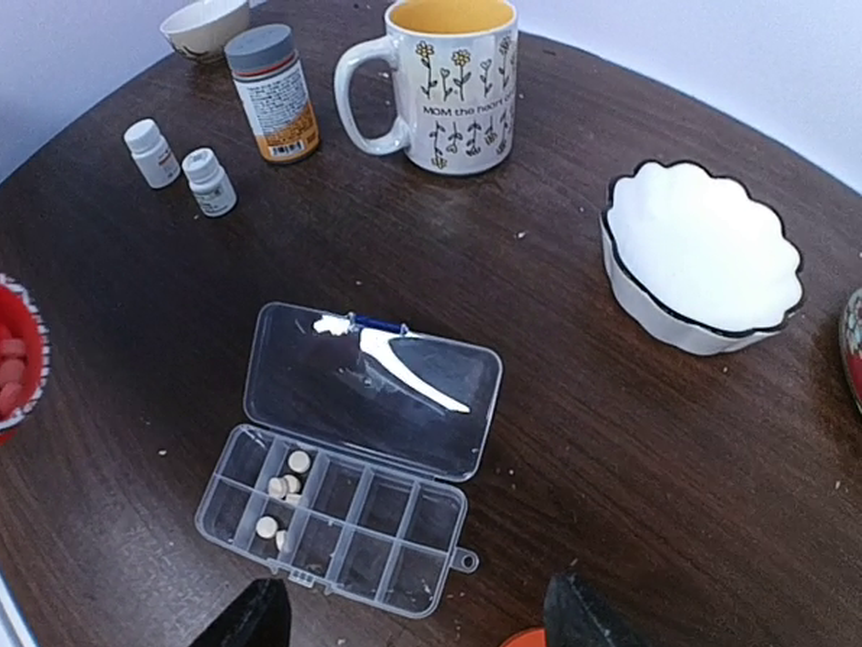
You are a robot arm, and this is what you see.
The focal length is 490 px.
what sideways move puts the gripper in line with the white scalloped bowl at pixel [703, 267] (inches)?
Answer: right by 7.7
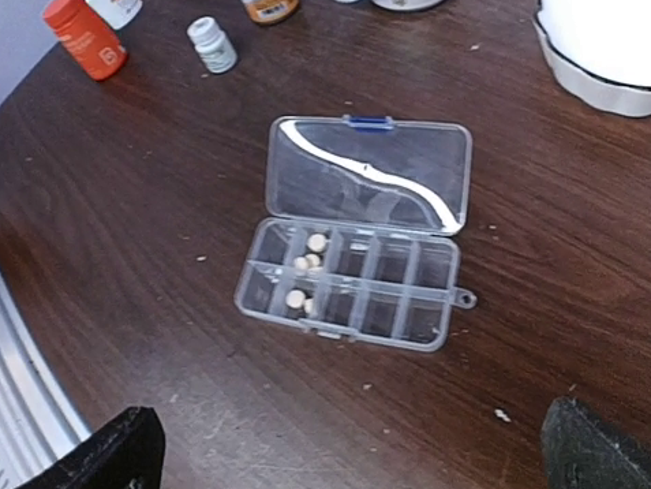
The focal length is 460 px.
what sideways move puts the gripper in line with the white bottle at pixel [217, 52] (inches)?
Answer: left by 4.8
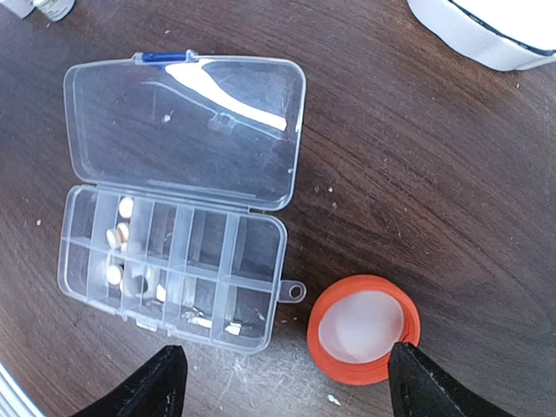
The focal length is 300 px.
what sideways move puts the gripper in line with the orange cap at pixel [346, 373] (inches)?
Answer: right by 1.1
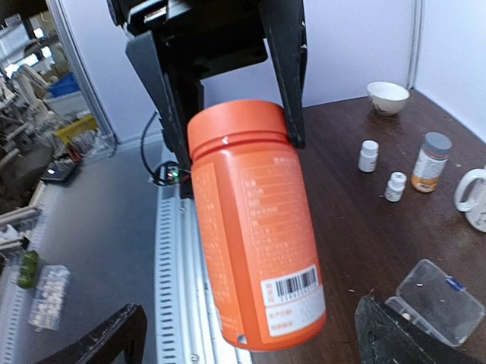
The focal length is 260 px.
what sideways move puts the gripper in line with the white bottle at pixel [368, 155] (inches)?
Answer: right by 9.1
